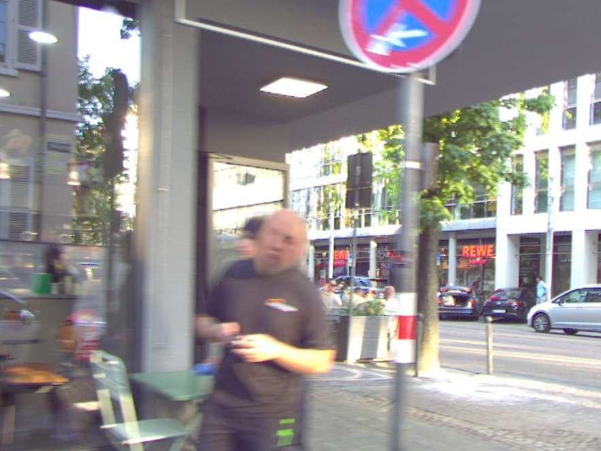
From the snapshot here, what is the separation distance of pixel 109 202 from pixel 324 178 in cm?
4037

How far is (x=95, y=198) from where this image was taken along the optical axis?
5148 mm

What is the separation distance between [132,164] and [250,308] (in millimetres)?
1979

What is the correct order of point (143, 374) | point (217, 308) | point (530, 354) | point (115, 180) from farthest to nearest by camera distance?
point (530, 354)
point (115, 180)
point (143, 374)
point (217, 308)

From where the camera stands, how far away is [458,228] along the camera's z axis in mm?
36575

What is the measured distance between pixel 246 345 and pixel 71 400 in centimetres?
596

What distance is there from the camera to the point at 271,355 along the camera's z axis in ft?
8.64

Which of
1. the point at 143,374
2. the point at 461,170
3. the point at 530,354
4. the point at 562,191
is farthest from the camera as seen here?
the point at 562,191

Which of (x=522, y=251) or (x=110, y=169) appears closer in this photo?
(x=110, y=169)

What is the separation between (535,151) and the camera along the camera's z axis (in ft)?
105

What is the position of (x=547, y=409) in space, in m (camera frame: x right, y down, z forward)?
(2.87, 2.06, 7.79)

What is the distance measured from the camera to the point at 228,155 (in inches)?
276

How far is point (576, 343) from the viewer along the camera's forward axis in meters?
17.2

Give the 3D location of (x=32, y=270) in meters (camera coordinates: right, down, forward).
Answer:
(-3.55, 0.57, 8.76)

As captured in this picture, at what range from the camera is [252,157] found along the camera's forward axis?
7.38m

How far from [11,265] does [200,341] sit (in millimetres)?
8511

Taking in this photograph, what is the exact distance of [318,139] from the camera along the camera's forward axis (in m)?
10.8

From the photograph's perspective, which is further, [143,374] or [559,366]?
[559,366]

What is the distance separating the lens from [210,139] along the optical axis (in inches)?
279

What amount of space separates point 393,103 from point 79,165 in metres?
11.8

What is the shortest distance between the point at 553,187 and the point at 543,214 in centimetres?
125

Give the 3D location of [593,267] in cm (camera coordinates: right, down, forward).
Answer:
(1588, 221, 3704)

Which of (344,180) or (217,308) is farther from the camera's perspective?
(344,180)
